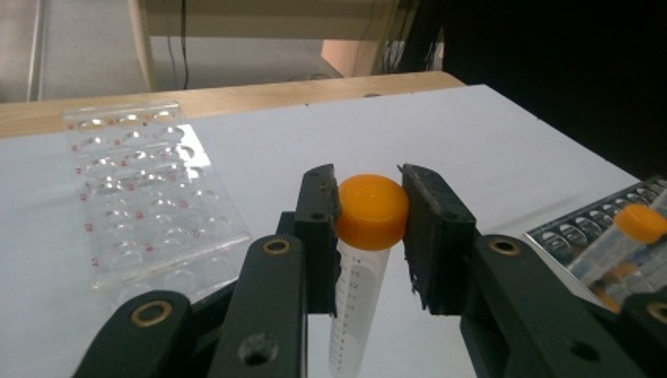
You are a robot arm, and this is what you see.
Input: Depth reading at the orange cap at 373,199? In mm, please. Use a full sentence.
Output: The distance from the camera to the orange cap at 373,199 is 95 millimetres.
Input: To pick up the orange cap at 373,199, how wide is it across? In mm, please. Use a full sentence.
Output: The orange cap at 373,199 is approximately 18 millimetres in width.
